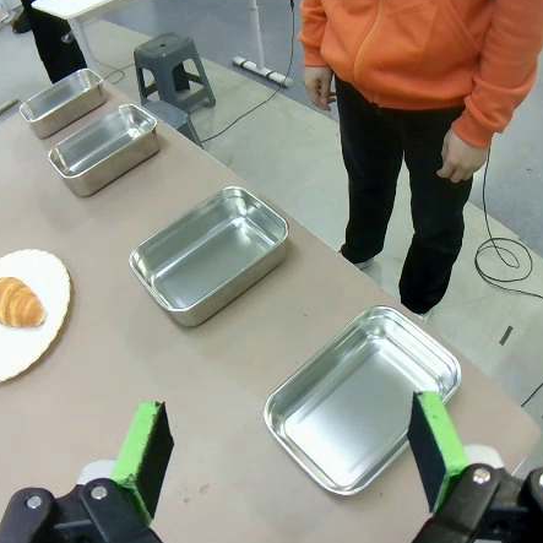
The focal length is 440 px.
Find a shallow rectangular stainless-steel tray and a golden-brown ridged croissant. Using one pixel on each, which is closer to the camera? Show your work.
Shallow rectangular stainless-steel tray: at (341, 414), depth ≈ 45.3 cm
Golden-brown ridged croissant: at (5, 298), depth ≈ 54.5 cm
Comparison: 45.3 < 54.5
Closer to the camera: shallow rectangular stainless-steel tray
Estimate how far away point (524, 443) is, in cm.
40.7
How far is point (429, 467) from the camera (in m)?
0.117
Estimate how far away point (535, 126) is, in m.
1.905
